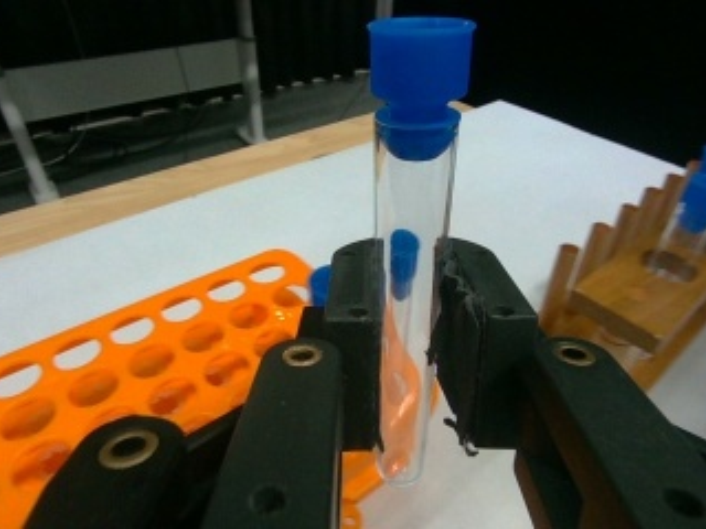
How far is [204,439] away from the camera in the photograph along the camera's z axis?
0.07 meters

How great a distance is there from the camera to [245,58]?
1680 mm

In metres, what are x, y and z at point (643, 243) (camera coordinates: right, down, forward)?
(0.128, -0.009, 0.207)

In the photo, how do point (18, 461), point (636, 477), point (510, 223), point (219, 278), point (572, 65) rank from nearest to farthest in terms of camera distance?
point (636, 477)
point (18, 461)
point (219, 278)
point (510, 223)
point (572, 65)

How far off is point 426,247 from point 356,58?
272.8 cm

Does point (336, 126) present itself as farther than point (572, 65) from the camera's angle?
No

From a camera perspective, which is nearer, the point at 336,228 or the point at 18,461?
the point at 18,461

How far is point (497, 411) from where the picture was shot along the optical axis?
80 mm

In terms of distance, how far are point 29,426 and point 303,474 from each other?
0.18m

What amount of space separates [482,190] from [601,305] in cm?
25.4

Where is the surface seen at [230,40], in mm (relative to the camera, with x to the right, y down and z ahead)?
(-427, -783, 1680)

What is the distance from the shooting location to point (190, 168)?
0.47m

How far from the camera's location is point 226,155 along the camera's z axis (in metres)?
0.50

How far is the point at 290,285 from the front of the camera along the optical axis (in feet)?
0.78

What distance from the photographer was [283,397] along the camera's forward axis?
63mm

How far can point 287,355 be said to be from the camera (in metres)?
0.07

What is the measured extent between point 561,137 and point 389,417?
19.75 inches
